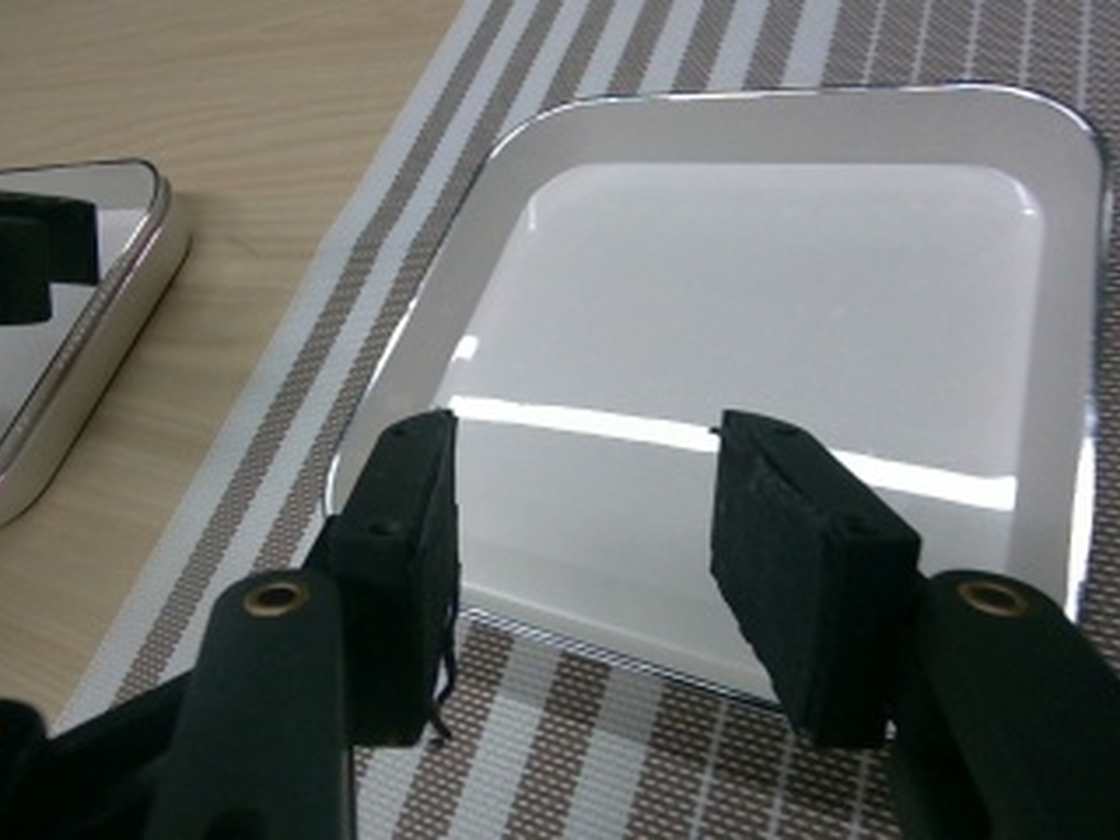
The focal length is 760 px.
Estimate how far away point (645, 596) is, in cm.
16.2
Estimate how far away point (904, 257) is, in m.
0.183
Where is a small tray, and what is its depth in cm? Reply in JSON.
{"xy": [806, 257], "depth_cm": 19.2}
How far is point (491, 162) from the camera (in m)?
0.222
